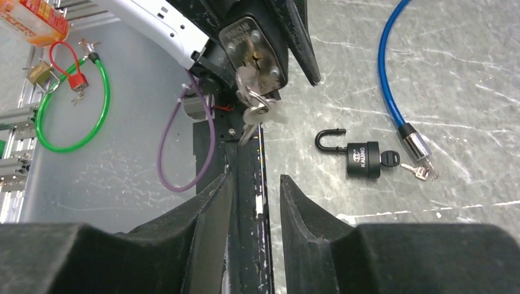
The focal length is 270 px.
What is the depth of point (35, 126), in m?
0.586
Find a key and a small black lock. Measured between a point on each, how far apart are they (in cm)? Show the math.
Key: pixel (421, 171), depth: about 41.2 cm
Small black lock: pixel (365, 160), depth: about 41.0 cm
Gap in the image plane: about 9.0 cm
Depth gap = 41.2 - 41.0 = 0.2 cm
Total distance = sqrt(gap in the image plane^2 + depth gap^2) = sqrt(9.0^2 + 0.2^2) = 9.0 cm
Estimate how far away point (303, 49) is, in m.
0.128
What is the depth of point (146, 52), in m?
0.597
